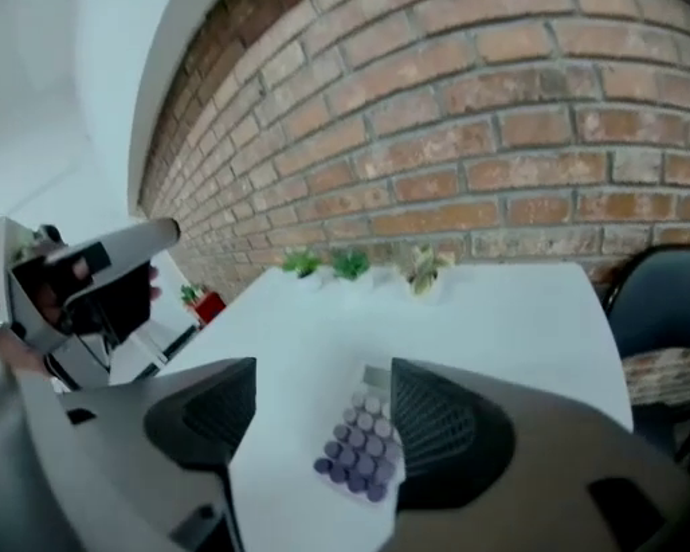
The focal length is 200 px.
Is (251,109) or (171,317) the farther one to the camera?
(171,317)

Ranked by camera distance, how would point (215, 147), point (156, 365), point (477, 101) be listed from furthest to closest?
point (156, 365) → point (215, 147) → point (477, 101)

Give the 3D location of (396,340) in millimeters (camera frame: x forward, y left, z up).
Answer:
(290, -76, -94)

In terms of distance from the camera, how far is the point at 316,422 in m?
0.224

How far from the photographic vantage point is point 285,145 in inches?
14.34

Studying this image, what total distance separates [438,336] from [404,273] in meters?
0.103

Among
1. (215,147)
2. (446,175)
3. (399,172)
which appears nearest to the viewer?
(446,175)

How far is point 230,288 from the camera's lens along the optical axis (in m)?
1.057

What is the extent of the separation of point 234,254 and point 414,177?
74.5cm

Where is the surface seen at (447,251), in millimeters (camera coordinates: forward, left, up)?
(361, -192, 43)

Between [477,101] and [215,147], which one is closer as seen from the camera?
[477,101]

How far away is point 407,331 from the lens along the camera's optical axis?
0.968ft

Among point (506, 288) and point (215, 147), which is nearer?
point (506, 288)

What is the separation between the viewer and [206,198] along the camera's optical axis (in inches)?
24.67

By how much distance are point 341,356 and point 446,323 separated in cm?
16.1

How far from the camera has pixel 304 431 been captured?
216 mm

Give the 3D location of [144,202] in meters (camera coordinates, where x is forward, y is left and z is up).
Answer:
(1.110, 1.595, 0.572)

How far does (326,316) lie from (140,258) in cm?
31.3

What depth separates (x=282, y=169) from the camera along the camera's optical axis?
1.339ft

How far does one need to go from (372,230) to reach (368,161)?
0.136 metres

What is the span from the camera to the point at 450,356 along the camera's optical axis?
0.240 metres

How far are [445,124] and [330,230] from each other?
12.08 inches

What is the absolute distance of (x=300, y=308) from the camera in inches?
16.88
